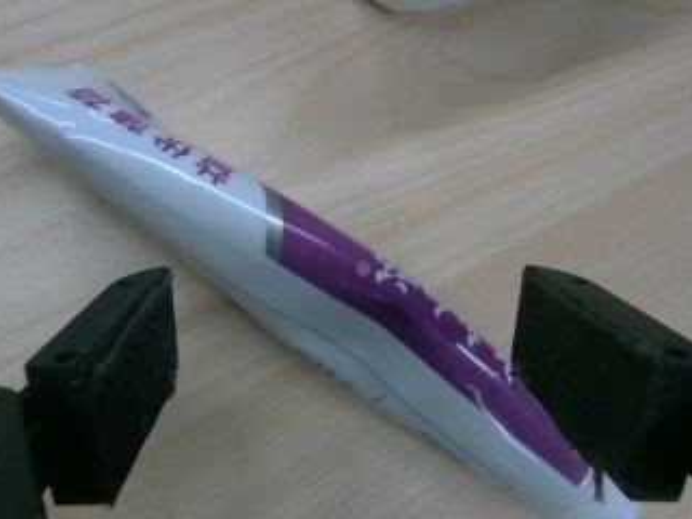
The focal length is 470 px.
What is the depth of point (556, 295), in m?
0.083
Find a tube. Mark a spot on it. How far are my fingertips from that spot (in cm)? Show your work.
Where the fingertips would meet: pixel (351, 286), depth ≈ 11.2 cm
Tube: pixel (305, 277), depth ≈ 10.9 cm
Forward = object depth − fingertip depth = 10.9 − 11.2 = -0.3 cm
Right of the fingertips ≈ -1.1 cm
Down from the fingertips ≈ -0.2 cm
Straight-line distance = √(forward² + right² + down²) = √((-0.3)² + (-1.1)² + (-0.2)²) = 1.2 cm
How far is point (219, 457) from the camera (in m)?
0.127
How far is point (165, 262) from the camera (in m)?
0.130
